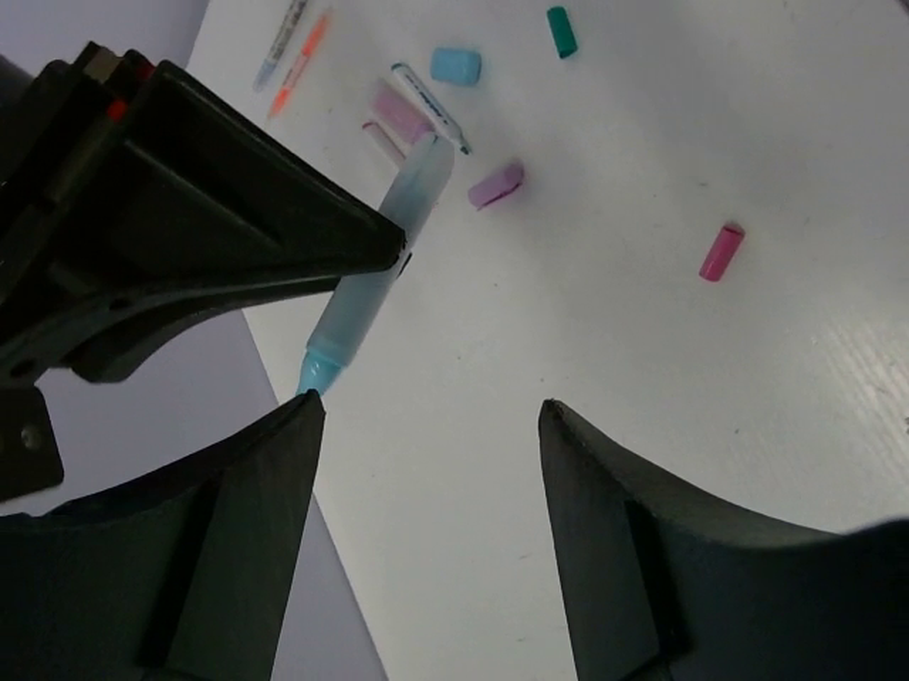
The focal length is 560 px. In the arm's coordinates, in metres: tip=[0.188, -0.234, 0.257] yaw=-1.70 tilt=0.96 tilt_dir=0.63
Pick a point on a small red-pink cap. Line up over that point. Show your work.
Small red-pink cap: at (730, 237)
Going straight down, the gripper lands at: (746, 304)
Gap right in the image ≈ -0.011 m
Gap up in the image ≈ 0.038 m
Image right, in the arm's axes = (cos(yaw), sin(yaw)) = (cos(-1.70), sin(-1.70)) = (-0.129, -0.992)
Image up, in the arm's axes = (-sin(yaw), cos(yaw)) = (0.992, -0.129)
Move = gap right · image right + gap up · image up = -0.011 · (-0.129, -0.992) + 0.038 · (0.992, -0.129) = (0.039, 0.006) m
New position = tip + move = (0.188, -0.234) + (0.039, 0.006) = (0.227, -0.228) m
Length of the move = √(0.039² + 0.006²) = 0.039 m
Lined up to begin with (within 0.02 m)? 0.039 ≥ 0.02, so no
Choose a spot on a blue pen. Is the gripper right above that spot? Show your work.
Blue pen: at (355, 304)
Going straight down, the gripper lands at: (746, 304)
Gap right in the image ≈ -0.037 m
Gap up in the image ≈ 0.023 m
Image right, in the arm's axes = (cos(yaw), sin(yaw)) = (cos(-1.70), sin(-1.70)) = (-0.129, -0.992)
Image up, in the arm's axes = (-sin(yaw), cos(yaw)) = (0.992, -0.129)
Move = gap right · image right + gap up · image up = -0.037 · (-0.129, -0.992) + 0.023 · (0.992, -0.129) = (0.028, 0.034) m
New position = tip + move = (0.188, -0.234) + (0.028, 0.034) = (0.216, -0.200) m
Length of the move = √(0.028² + 0.034²) = 0.044 m
Lined up (within 0.02 m)? 0.044 ≥ 0.02, so no
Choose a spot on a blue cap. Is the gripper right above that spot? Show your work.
Blue cap: at (452, 64)
Going straight down, the gripper lands at: (746, 304)
Gap right in the image ≈ -0.218 m
Gap up in the image ≈ 0.158 m
Image right, in the arm's axes = (cos(yaw), sin(yaw)) = (cos(-1.70), sin(-1.70)) = (-0.129, -0.992)
Image up, in the arm's axes = (-sin(yaw), cos(yaw)) = (0.992, -0.129)
Move = gap right · image right + gap up · image up = -0.218 · (-0.129, -0.992) + 0.158 · (0.992, -0.129) = (0.185, 0.196) m
New position = tip + move = (0.188, -0.234) + (0.185, 0.196) = (0.373, -0.038) m
Length of the move = √(0.185² + 0.196²) = 0.270 m
Lined up (within 0.02 m)? 0.270 ≥ 0.02, so no
